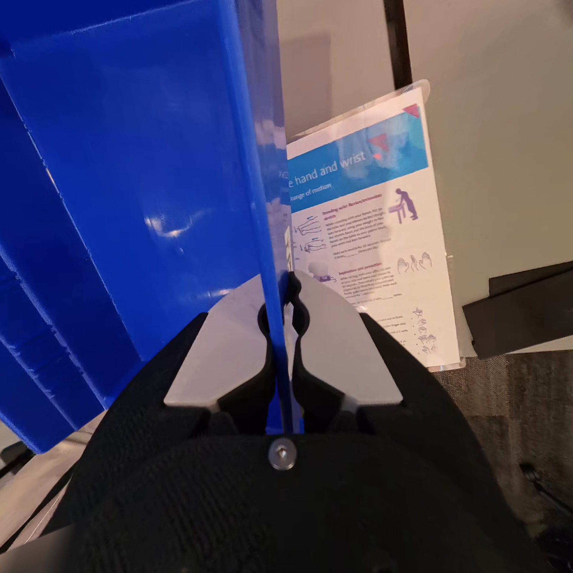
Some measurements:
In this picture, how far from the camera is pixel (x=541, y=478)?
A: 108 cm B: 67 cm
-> A
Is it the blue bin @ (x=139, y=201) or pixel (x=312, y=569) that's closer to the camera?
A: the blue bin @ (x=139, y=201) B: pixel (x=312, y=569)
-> B
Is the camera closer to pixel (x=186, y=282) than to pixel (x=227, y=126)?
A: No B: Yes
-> A
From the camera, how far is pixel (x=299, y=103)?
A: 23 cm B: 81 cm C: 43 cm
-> A
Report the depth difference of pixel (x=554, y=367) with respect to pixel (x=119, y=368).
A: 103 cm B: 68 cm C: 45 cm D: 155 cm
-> B
